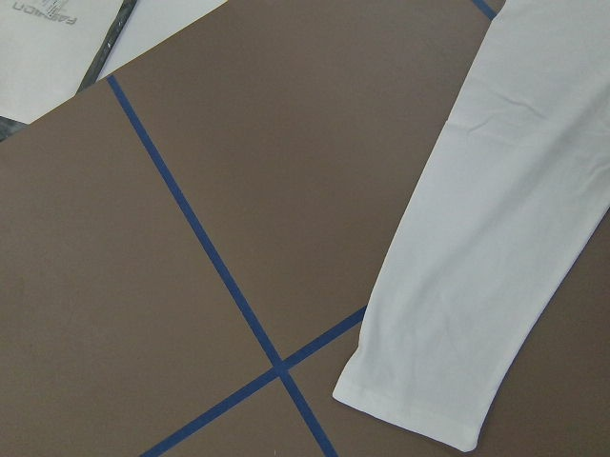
1. How far is the surface at (140, 248) away from the surface at (605, 24)? Answer in a sentence.
The 3D distance between the surface at (140, 248) and the surface at (605, 24) comes to 554 millimetres.
2. Is it the surface at (450, 423) or the surface at (97, 196) that's closer to the camera? Answer in a sentence.
Between the surface at (450, 423) and the surface at (97, 196), the one closer to the camera is the surface at (450, 423).
3. The surface at (582, 301) vs the surface at (605, 24), which is nearer the lens? Answer in a sentence.
Of the surface at (582, 301) and the surface at (605, 24), the camera is closer to the surface at (582, 301).
4. Report the depth value at the surface at (514, 72). Answer in a sentence.
Looking through the camera, the surface at (514, 72) is about 471 millimetres away.
5. In this picture, how far from the camera is the surface at (140, 248)? Answer in a sentence.
The surface at (140, 248) sits 470 millimetres from the camera.
6. dist the surface at (83, 429) to the surface at (97, 196)? Answer in a sentence.
distance from the surface at (83, 429) to the surface at (97, 196) is roughly 240 millimetres
7. what is distance of the surface at (83, 429) to the camera
Answer in a sentence.
The estimated depth of the surface at (83, 429) from the camera is 428 millimetres.
8. What is the Euclidean distance between the surface at (514, 72) and the surface at (450, 423)? Answer in a sentence.
distance from the surface at (514, 72) to the surface at (450, 423) is roughly 361 millimetres
